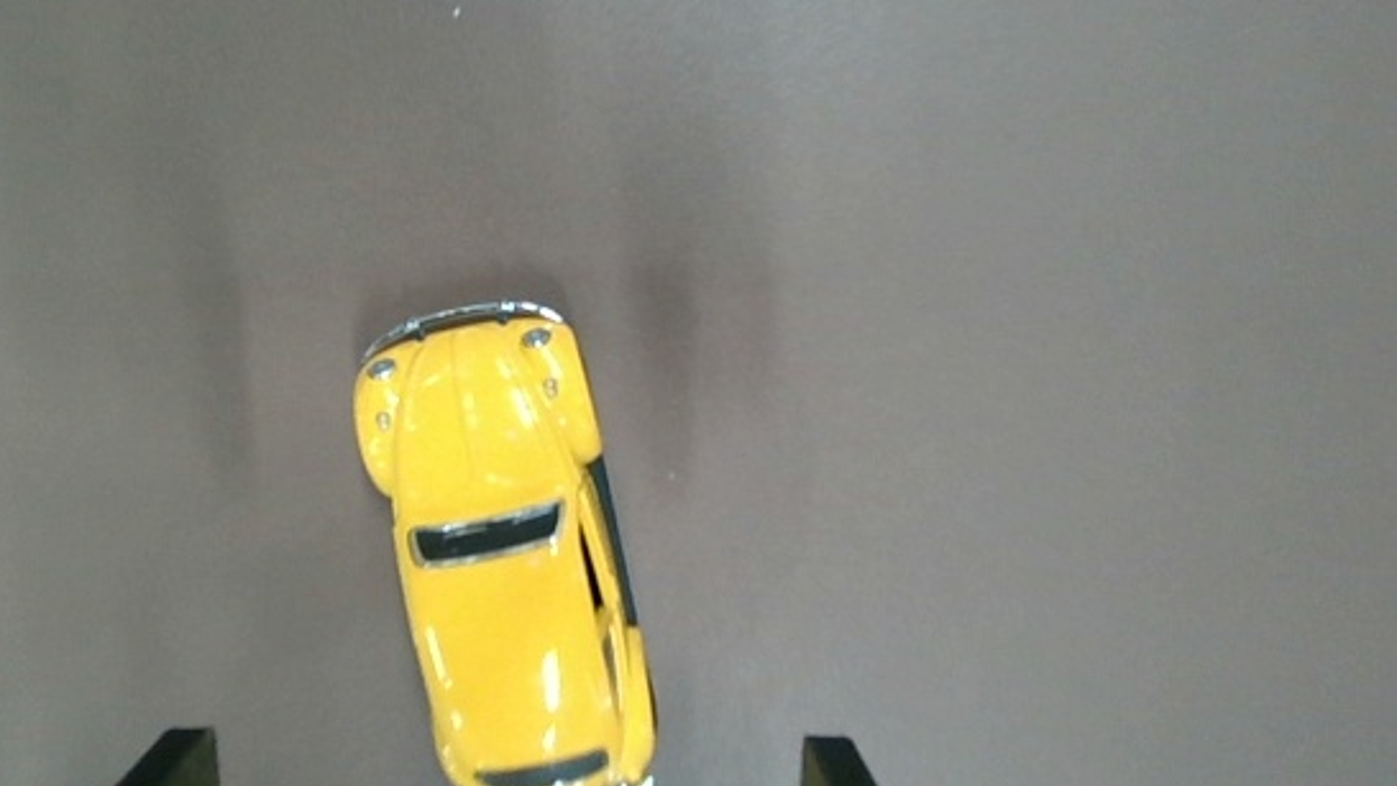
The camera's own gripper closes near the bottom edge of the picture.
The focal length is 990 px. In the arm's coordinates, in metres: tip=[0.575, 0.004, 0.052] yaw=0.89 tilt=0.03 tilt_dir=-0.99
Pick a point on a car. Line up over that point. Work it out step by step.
Car: at (507, 590)
Spot straight below the gripper: (526, 701)
Gap right in the image ~ -0.003 m
Gap up in the image ~ 0.021 m
Image right, in the arm's axes = (cos(yaw), sin(yaw)) = (cos(0.89), sin(0.89)) = (0.629, 0.777)
Image up, in the arm's axes = (-sin(yaw), cos(yaw)) = (-0.777, 0.629)
Move = gap right * image right + gap up * image up = -0.003 * (0.629, 0.777) + 0.021 * (-0.777, 0.629) = (-0.018, 0.011) m
Goal = tip + move = (0.575, 0.004) + (-0.018, 0.011) = (0.557, 0.015) m
Length of the move = sqrt((-0.018)**2 + 0.011**2) = 0.021 m
Lined up before moving (within 0.02 m)? 0.021 >= 0.02, so no
